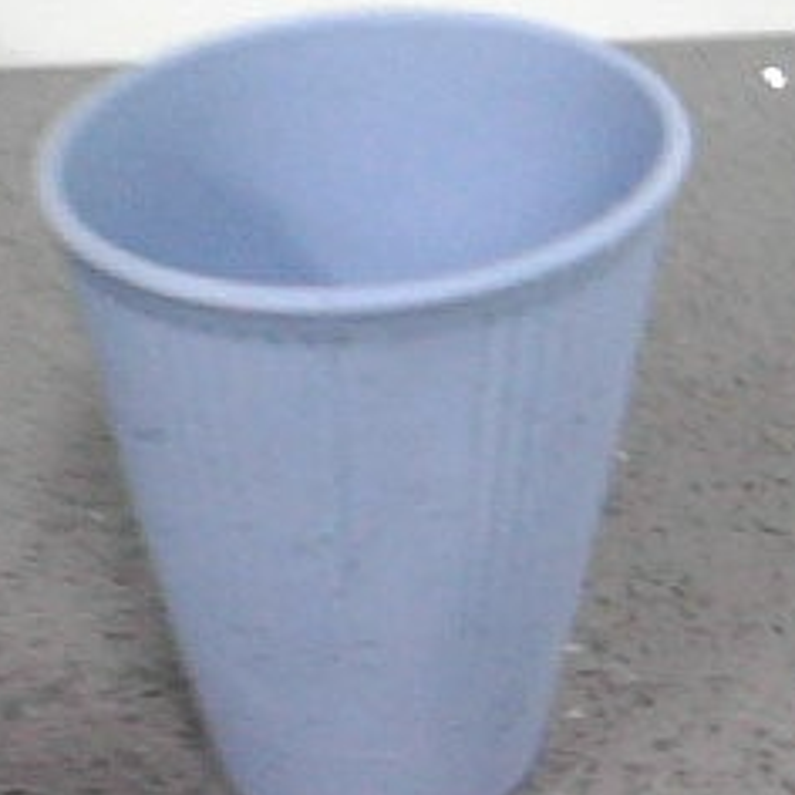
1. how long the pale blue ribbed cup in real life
114 mm
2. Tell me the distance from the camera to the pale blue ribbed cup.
256 mm
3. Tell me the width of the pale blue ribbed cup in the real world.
70 mm
